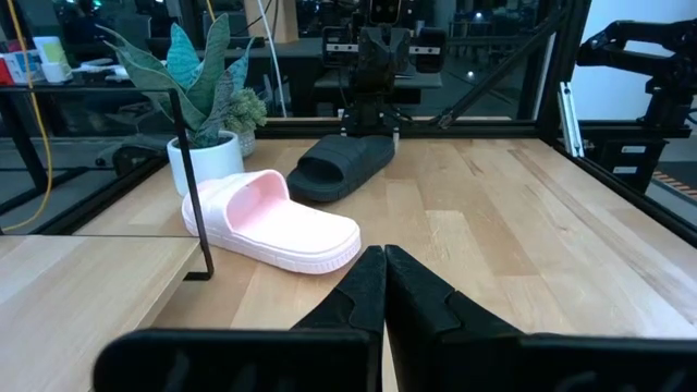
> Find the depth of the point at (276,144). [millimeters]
725
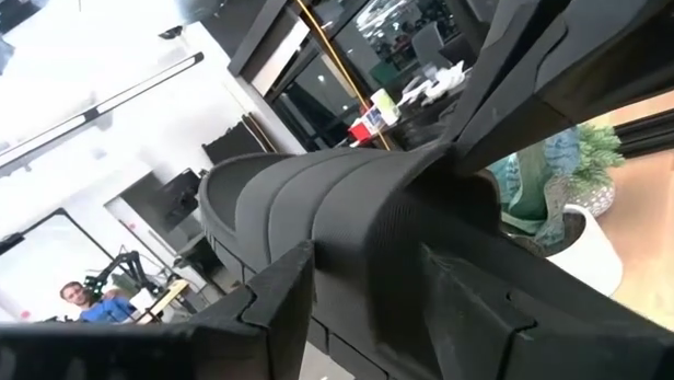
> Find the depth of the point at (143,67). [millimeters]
4173
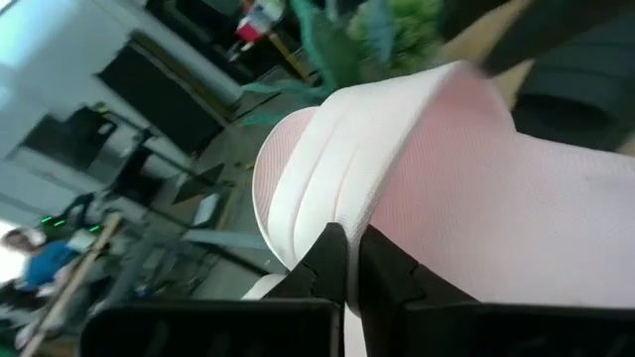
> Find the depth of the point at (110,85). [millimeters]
4492
